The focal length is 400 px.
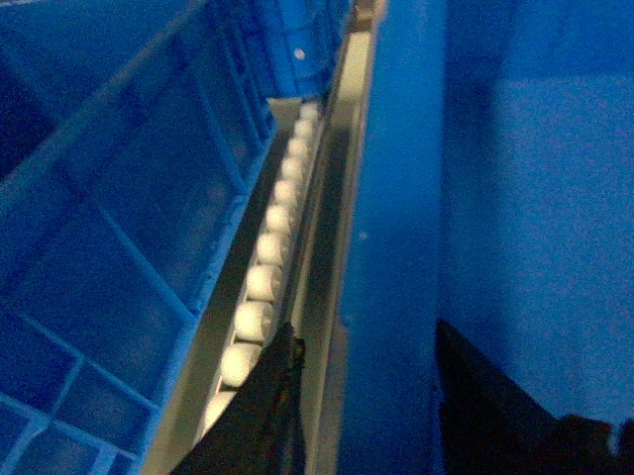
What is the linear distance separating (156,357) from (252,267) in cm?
11.2

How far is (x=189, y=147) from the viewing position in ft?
0.97

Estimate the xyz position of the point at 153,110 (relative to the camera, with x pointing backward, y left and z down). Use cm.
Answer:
(-24.9, 10.8, -8.5)

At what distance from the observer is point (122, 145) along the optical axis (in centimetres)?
22.3

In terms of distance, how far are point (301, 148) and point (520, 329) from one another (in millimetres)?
305

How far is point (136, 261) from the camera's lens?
236mm

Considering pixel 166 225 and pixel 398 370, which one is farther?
pixel 166 225

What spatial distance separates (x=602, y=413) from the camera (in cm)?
19.3

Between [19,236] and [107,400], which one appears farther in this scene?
[107,400]

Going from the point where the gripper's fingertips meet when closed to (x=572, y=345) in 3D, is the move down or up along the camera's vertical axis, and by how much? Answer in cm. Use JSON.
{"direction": "down", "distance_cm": 2.8}

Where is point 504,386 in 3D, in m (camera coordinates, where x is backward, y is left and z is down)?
(-0.075, -0.033, 0.026)

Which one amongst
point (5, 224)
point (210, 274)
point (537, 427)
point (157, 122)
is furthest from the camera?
point (210, 274)

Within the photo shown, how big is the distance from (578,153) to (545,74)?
65mm

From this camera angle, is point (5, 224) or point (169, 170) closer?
point (5, 224)

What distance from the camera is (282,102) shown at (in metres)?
0.53

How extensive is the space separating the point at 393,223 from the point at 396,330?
0.02 m

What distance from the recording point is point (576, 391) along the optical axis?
19.8 cm

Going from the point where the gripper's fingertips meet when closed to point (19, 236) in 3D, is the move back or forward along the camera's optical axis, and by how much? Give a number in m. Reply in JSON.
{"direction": "forward", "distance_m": 0.065}

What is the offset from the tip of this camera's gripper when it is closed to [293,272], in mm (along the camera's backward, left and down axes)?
(-254, 38, 0)

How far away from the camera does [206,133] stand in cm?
31.9

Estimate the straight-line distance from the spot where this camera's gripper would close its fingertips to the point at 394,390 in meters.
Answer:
0.03

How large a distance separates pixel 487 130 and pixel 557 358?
0.15 metres

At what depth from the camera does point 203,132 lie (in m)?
0.32

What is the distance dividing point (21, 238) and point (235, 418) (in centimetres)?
15.1

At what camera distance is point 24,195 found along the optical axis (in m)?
0.17

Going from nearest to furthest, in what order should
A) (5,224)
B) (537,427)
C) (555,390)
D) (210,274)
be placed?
(537,427) < (5,224) < (555,390) < (210,274)

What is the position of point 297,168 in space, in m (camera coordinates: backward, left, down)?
(-0.422, 0.031, -0.082)
